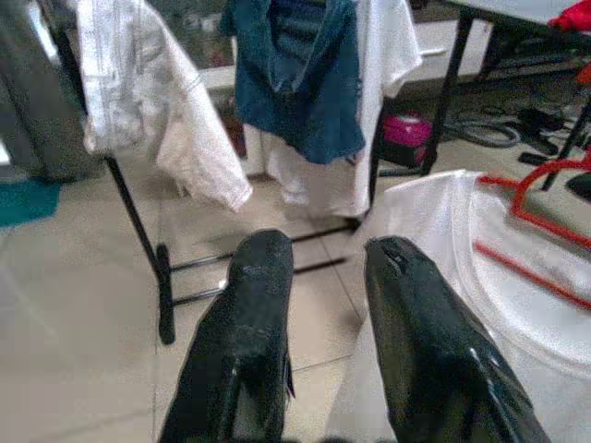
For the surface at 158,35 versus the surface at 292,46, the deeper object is the surface at 292,46.
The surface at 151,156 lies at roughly 32.8 inches from the camera.
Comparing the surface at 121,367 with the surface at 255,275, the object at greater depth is the surface at 121,367.
